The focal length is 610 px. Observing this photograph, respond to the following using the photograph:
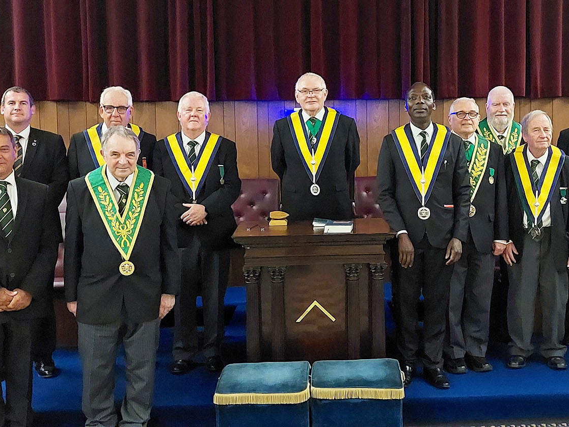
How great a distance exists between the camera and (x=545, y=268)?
3227 mm

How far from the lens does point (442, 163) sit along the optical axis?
307 cm

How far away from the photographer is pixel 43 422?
2952mm

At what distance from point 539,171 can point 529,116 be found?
303mm

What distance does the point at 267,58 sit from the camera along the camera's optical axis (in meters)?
4.83

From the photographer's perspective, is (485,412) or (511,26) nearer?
(485,412)

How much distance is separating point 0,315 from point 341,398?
1.47 meters

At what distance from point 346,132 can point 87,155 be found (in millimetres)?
1431

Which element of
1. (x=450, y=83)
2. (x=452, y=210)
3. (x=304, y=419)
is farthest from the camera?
(x=450, y=83)

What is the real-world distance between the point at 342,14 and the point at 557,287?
270 cm

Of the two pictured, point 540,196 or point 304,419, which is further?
point 540,196

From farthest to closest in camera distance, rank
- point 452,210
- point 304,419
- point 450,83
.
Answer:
point 450,83 > point 452,210 > point 304,419

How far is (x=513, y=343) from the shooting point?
328 centimetres

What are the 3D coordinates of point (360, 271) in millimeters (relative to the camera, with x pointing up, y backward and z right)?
(-274, -2857, 363)

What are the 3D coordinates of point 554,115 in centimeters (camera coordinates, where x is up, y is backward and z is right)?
(82, -492, 225)

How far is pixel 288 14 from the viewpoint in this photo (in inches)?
188

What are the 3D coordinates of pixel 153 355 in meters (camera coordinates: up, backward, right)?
(-0.63, -2.73, -0.57)

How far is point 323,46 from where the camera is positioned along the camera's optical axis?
4.80 m

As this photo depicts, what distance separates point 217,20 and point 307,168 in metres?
1.99

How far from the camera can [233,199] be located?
3382 millimetres

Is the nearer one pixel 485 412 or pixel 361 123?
pixel 485 412

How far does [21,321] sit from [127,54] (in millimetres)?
2745

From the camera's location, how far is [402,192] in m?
3.11
